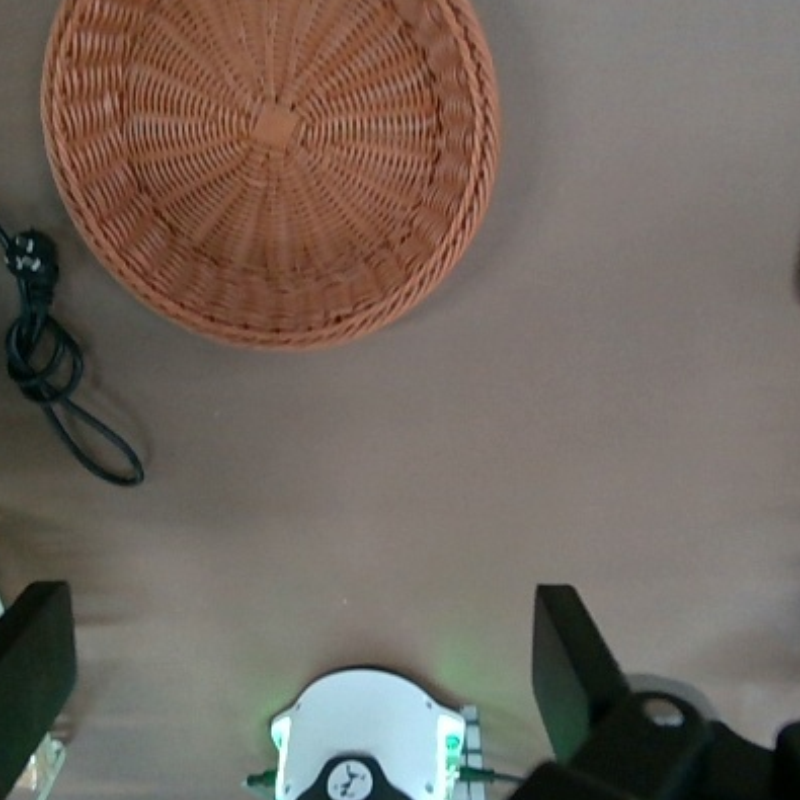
can u tell if the reddish-brown wicker basket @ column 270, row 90 is left or right of gripper -> With the gripper as reference, the reddish-brown wicker basket sits to the left.
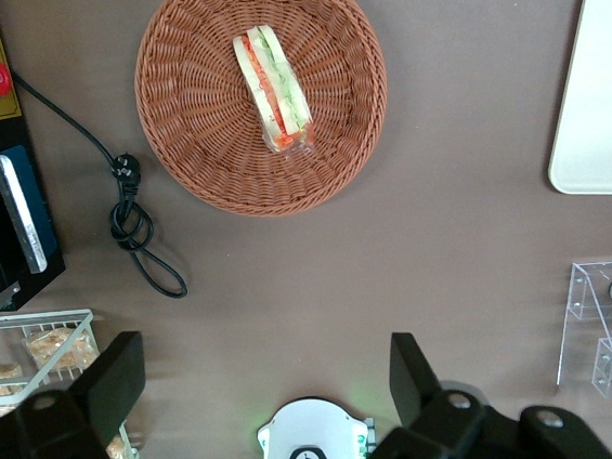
can u tell if the reddish-brown wicker basket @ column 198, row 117 is left or right of gripper -> With the gripper as reference, the reddish-brown wicker basket sits to the left.
